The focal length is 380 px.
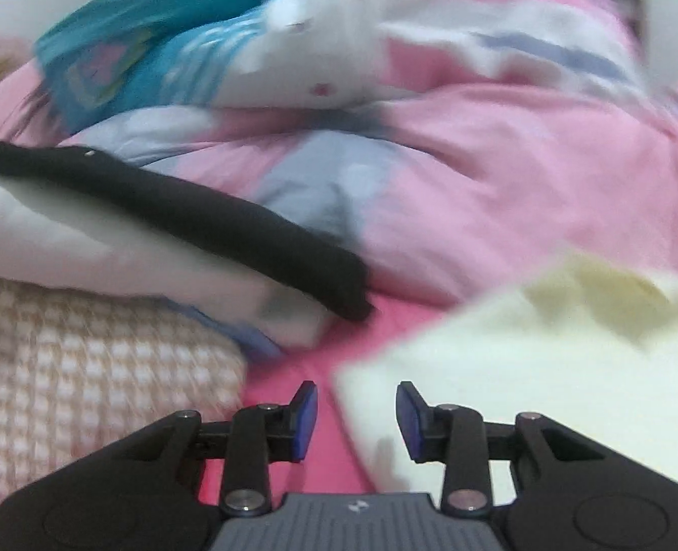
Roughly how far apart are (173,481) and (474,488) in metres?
0.059

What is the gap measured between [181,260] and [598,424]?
0.855 feet

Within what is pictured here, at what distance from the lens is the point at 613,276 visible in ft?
0.809

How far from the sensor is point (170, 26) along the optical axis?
1.240ft

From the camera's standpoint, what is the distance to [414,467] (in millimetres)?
172

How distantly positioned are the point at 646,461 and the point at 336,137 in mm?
410

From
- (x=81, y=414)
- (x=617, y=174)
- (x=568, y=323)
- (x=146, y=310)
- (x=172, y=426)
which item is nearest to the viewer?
(x=172, y=426)

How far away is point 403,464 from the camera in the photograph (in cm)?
17.5

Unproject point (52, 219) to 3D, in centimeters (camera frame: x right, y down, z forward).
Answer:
(-10.9, -2.3, 11.2)

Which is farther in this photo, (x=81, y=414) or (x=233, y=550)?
(x=81, y=414)

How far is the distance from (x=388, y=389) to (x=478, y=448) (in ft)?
0.483

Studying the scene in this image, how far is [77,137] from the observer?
383mm

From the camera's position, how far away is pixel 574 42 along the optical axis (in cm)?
35.7

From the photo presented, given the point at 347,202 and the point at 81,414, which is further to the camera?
the point at 347,202

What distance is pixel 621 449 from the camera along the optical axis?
0.162m

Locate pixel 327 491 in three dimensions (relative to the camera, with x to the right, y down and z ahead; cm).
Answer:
(-0.7, 11.4, 17.7)

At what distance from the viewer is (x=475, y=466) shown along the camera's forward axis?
69mm

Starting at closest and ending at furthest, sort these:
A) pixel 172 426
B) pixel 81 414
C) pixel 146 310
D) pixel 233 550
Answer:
1. pixel 233 550
2. pixel 172 426
3. pixel 81 414
4. pixel 146 310

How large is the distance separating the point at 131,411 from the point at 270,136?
354mm

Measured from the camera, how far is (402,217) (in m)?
0.326

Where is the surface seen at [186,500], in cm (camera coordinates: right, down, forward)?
(-2.9, 4.1, 5.6)

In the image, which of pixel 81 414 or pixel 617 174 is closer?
pixel 81 414

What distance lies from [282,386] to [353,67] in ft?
1.118
